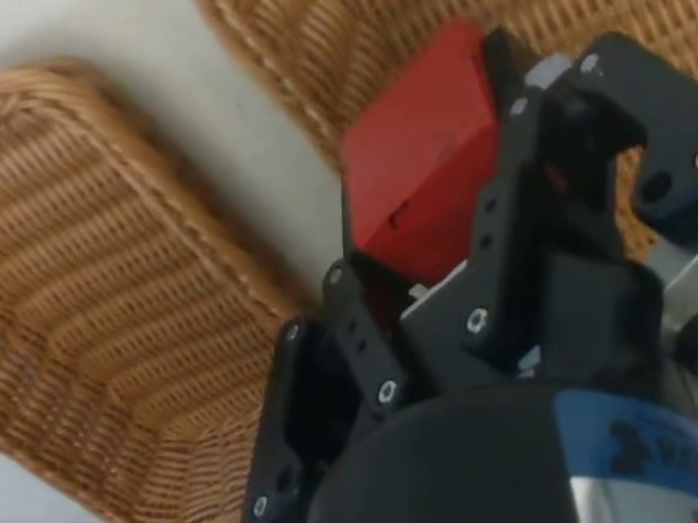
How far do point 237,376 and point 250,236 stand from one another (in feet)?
0.367

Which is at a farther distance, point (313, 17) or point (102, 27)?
point (102, 27)

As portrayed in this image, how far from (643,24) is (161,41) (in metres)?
0.195

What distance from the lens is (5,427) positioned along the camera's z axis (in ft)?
1.590

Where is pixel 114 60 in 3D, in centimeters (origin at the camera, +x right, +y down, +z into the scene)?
(-10.0, -8.6, 39.0)

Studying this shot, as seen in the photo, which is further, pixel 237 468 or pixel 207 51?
pixel 237 468

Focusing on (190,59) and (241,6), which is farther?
(190,59)

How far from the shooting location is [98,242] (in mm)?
452

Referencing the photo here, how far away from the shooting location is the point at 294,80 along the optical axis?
32.1 cm

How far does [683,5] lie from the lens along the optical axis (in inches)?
14.03

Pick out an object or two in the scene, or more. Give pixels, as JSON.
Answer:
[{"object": "cube", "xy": [412, 174]}]

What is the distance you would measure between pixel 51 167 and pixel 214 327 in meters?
0.127

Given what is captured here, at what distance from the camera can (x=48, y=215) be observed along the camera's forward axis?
440 mm

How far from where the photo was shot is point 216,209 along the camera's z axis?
1.335ft

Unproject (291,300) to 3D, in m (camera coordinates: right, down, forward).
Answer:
(-0.027, 0.018, 0.419)

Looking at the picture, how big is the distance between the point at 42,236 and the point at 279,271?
0.119m

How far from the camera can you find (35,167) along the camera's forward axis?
419 mm

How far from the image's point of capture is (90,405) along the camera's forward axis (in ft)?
1.729
